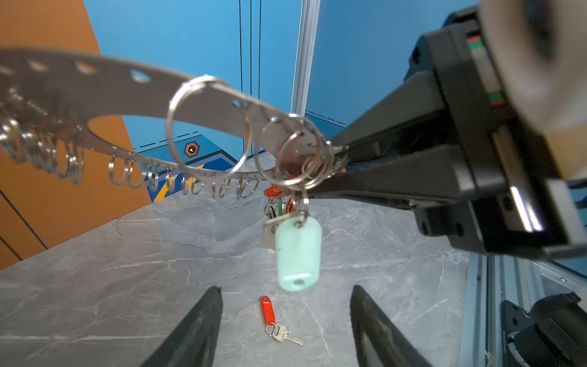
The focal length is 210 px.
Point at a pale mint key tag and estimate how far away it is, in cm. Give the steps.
Pixel: (298, 235)
Endpoints: (276, 251), (320, 251)
Size in the image = 320 − 276 = 44 px
Physical size ≈ 2.1 cm
Distance from the camera = focal length × physical size ÷ size in the image = 210 × 2.1 ÷ 44 = 10.0 cm
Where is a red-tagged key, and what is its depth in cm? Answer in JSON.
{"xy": [266, 302], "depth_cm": 38.4}
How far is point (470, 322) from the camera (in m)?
0.400
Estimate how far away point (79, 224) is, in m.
0.455
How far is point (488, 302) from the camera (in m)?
0.436
